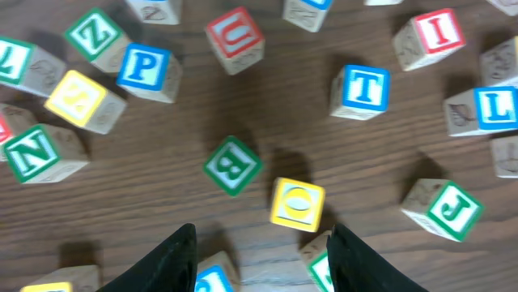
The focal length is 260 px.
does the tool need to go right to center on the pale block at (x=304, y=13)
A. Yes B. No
A.
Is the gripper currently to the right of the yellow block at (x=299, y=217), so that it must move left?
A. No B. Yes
A.
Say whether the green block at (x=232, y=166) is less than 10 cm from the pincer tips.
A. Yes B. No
A.
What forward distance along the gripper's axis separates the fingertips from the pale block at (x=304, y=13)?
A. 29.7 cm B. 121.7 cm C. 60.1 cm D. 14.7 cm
D.
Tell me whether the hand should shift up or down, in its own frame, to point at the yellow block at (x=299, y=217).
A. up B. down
B.
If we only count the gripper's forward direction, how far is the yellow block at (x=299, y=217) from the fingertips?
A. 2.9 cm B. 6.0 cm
B.
